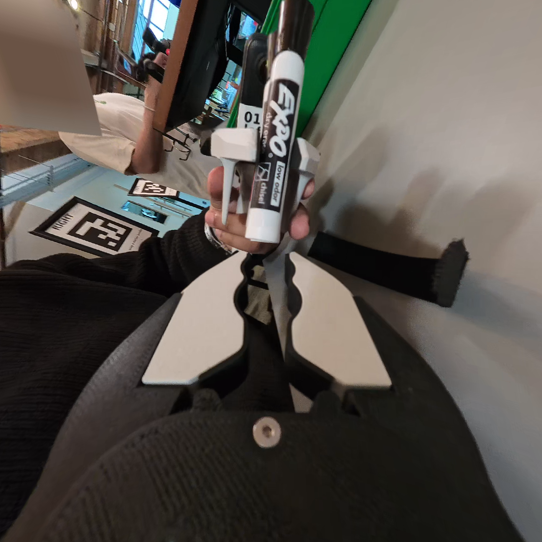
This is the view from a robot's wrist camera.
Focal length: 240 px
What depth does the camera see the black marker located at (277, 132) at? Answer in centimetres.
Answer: Looks like 11.8 cm.
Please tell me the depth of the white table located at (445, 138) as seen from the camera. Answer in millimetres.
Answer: I'd say 141 mm.
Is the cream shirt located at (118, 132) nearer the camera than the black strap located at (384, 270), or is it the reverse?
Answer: The black strap, I think.
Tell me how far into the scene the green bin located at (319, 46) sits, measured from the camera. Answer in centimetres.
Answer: 30.5 cm or so.
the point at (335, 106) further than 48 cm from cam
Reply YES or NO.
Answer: NO
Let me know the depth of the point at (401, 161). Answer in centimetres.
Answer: The camera is 16.6 cm from the point at (401, 161).
